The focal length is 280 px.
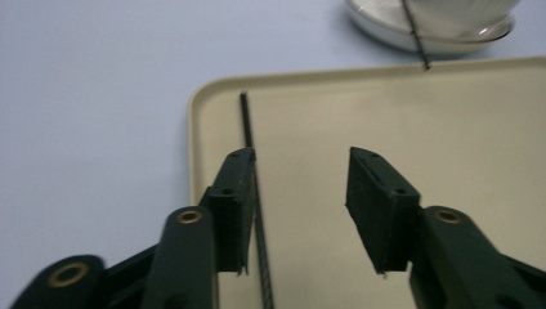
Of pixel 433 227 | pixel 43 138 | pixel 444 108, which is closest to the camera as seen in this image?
pixel 433 227

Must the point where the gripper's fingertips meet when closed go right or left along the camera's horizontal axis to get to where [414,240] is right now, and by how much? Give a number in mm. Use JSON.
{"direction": "right", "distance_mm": 27}

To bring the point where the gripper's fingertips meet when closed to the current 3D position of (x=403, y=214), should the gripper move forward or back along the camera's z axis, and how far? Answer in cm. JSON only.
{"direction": "back", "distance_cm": 4.2}

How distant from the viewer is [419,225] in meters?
0.069

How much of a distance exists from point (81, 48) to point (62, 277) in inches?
10.33

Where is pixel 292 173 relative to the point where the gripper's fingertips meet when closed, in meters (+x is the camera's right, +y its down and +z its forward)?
(0.003, 0.004, 0.060)

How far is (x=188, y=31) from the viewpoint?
27.6 centimetres

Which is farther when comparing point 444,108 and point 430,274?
point 444,108

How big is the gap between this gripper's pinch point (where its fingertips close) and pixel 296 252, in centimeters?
5.2

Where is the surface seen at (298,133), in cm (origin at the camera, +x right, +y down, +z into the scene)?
(1.7, -1.5, 19.5)

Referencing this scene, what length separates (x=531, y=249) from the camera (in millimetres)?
153

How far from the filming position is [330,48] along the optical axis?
27.3cm

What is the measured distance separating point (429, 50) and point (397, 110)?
0.352 ft

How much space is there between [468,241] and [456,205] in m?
0.130

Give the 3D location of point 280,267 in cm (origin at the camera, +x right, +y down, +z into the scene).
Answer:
(0.3, 5.5, 13.8)

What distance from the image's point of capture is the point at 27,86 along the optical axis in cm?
21.0

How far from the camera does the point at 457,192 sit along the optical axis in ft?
0.569

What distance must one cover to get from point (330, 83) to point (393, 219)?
179 mm

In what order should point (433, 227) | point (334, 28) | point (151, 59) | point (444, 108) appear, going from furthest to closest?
1. point (334, 28)
2. point (151, 59)
3. point (444, 108)
4. point (433, 227)

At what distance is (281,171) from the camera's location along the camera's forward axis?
0.174m

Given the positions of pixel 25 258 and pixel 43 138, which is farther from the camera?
pixel 43 138

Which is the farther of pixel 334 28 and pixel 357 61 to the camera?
pixel 334 28

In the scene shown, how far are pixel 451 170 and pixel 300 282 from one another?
4.97 inches

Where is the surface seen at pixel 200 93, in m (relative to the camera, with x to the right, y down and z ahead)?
(-0.053, -0.044, 0.201)

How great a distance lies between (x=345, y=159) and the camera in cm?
18.4

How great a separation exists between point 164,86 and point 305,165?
0.427 ft

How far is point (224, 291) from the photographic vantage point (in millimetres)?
130
